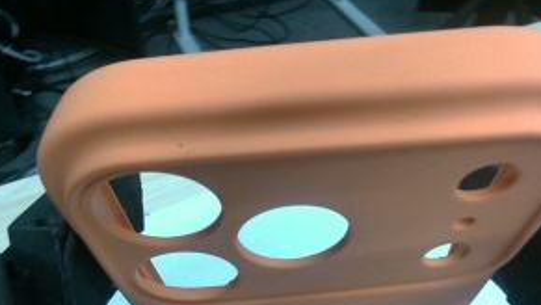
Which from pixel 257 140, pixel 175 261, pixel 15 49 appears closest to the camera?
pixel 257 140

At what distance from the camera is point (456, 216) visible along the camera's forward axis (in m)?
0.063

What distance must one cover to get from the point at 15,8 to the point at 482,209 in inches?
63.02

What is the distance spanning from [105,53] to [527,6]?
5.025 ft

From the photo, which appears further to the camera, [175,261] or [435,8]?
[435,8]

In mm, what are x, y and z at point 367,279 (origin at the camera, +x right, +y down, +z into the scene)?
(18, 24, 77)

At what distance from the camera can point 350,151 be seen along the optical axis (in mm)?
50

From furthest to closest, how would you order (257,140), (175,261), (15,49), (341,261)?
(15,49) > (175,261) > (341,261) > (257,140)

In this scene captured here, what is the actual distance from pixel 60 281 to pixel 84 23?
59.08 inches

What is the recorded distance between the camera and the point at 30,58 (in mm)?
1301

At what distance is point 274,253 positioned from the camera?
30.1 cm

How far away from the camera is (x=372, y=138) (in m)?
0.049

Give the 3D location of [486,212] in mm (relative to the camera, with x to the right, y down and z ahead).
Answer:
(33, 9, 63)

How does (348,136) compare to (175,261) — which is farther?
(175,261)

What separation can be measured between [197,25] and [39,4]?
2.065ft

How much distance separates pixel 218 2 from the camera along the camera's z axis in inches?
73.14

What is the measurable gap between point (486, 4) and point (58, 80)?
1.583 meters

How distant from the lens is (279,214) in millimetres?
323

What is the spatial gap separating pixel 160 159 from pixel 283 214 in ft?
0.915

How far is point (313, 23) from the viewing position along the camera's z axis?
1755mm

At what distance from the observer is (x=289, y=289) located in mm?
77

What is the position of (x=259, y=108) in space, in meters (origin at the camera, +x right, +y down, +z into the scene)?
(-0.001, -0.005, 0.047)

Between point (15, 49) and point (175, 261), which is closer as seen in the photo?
point (175, 261)
